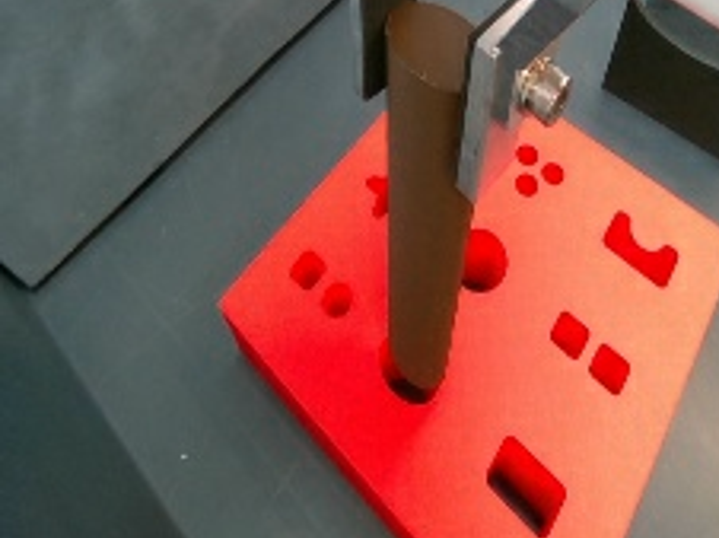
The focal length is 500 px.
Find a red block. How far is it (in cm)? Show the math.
Position in the image: (520, 485)
Opposite edges: (371, 499), (644, 176)
Size in the image = sqrt((644 - 371)^2 + (499 - 176)^2) = 423 px
True size: about 23.2 cm
Distance = focal length * true size / size in the image = 500 * 23.2 / 423 = 27.4 cm
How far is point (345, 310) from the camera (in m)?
0.32
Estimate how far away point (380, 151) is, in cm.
34.5
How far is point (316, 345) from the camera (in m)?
0.28
